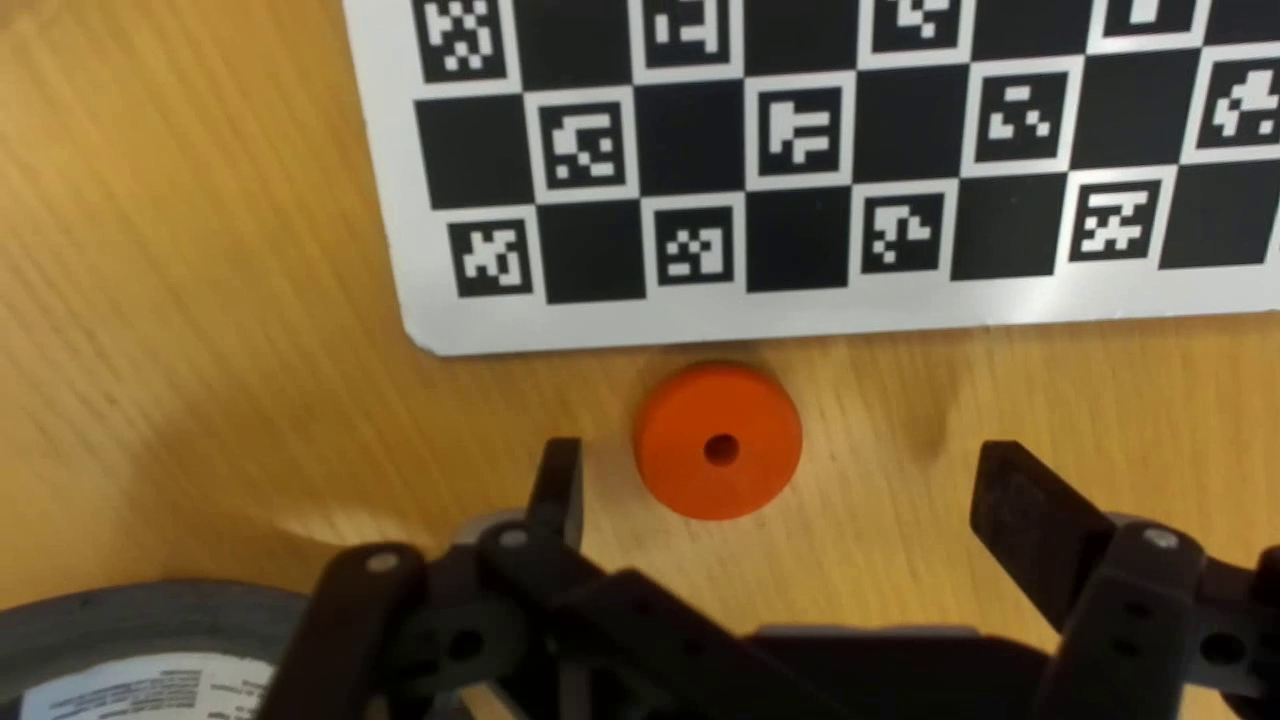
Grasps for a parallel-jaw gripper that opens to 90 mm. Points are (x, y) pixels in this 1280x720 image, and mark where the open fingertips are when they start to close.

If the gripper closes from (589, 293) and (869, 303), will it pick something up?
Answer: No

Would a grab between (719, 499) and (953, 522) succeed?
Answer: No

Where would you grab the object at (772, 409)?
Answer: [[591, 473], [839, 392]]

